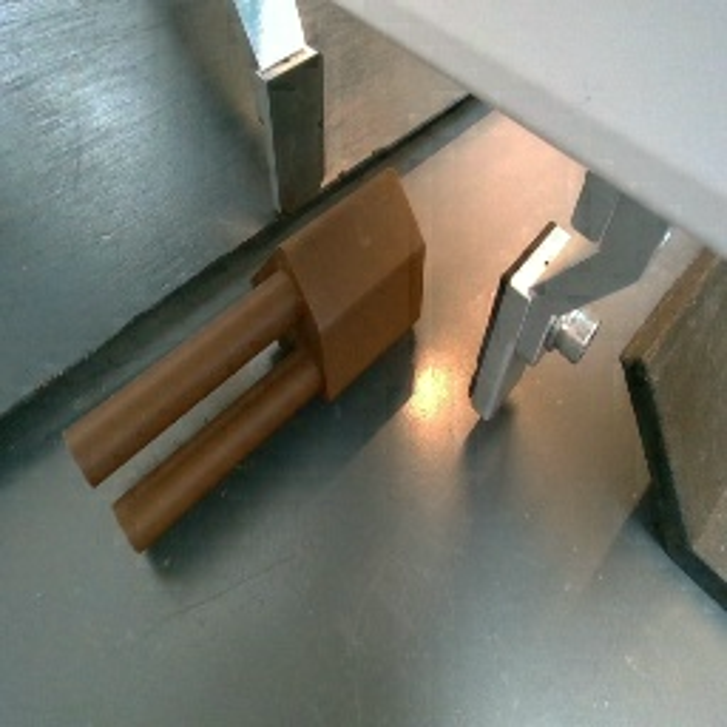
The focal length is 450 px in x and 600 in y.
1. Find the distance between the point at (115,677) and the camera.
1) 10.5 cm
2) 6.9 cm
1
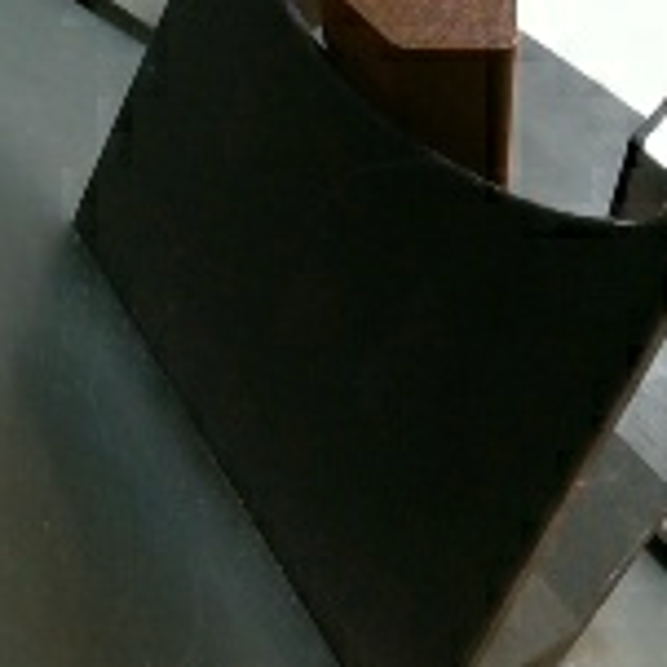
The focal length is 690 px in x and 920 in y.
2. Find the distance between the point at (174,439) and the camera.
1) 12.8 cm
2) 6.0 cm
1
